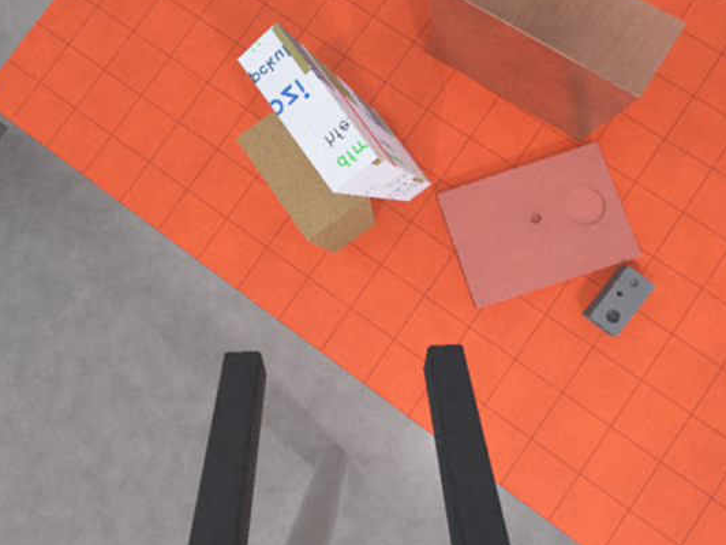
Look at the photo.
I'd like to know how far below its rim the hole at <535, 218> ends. 0.5 centimeters.
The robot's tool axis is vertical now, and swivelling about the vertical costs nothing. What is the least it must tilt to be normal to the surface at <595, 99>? 90 degrees.
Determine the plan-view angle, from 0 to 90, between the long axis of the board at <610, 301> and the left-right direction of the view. 51 degrees.
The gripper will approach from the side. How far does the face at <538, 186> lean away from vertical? 90 degrees.
